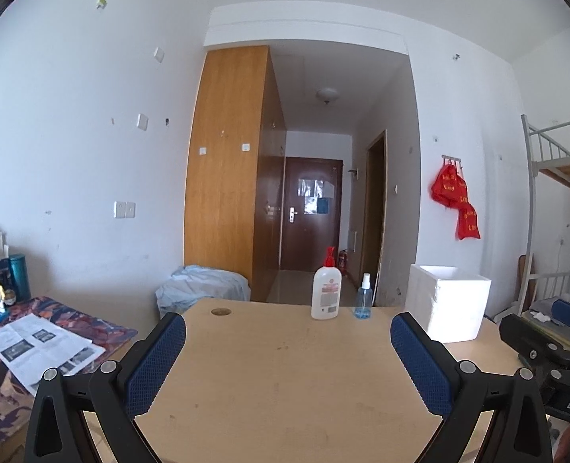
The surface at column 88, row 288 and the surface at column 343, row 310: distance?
Best guess: 43.7 in.
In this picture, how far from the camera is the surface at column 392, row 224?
87.9 in from the camera.
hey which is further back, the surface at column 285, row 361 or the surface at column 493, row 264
The surface at column 493, row 264 is further away.
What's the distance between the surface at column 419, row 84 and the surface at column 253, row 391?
Looks like 90.5 in.
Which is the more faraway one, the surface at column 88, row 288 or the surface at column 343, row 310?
The surface at column 88, row 288 is further.
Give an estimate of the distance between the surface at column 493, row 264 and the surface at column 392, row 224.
Looks like 43.8 in.
